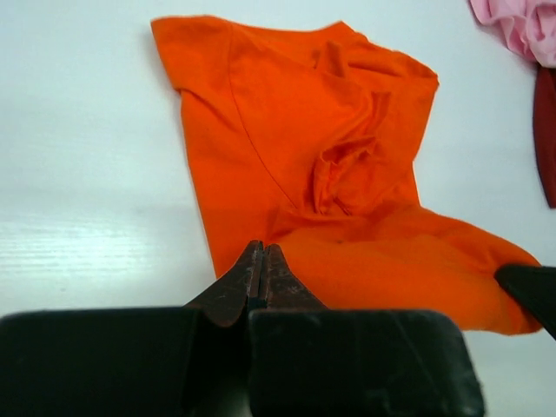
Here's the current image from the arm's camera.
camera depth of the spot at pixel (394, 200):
35.5 centimeters
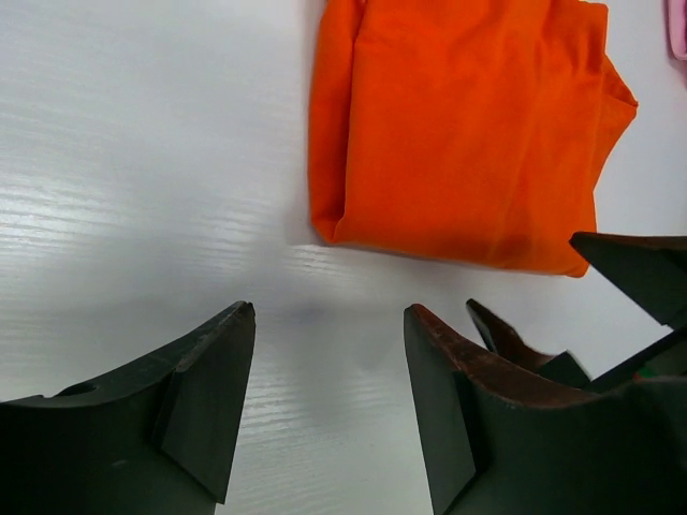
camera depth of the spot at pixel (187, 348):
9.9 centimeters
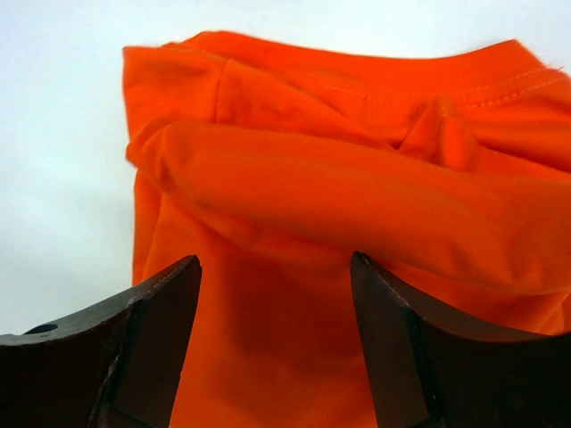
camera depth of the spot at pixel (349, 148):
15.3 centimeters
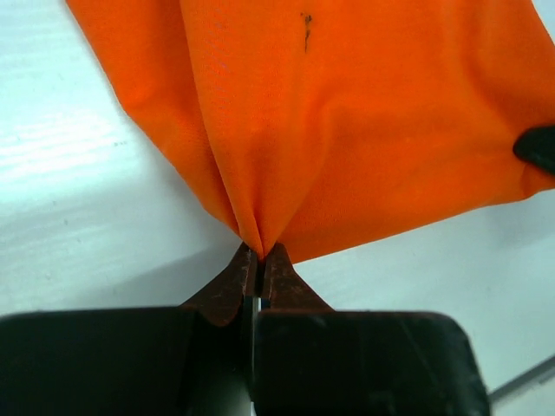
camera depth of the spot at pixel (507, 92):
17.2 centimeters
